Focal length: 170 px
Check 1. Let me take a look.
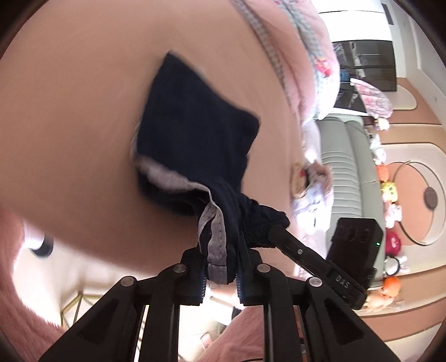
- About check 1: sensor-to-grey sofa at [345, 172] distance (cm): 106.4
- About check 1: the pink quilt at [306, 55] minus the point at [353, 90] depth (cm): -90.1
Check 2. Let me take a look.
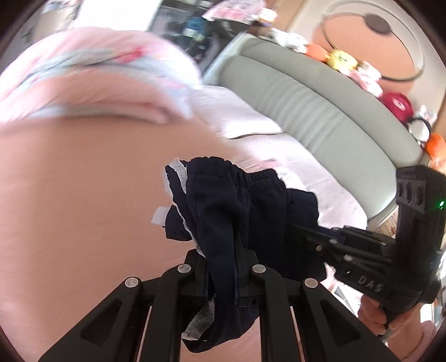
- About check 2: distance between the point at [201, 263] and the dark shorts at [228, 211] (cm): 3.6
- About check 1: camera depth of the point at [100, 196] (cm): 12.5
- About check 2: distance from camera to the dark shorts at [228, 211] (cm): 10.6
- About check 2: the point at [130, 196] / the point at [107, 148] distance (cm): 16.3
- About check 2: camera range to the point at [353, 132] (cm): 62.1
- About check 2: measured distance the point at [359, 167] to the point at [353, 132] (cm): 17.9
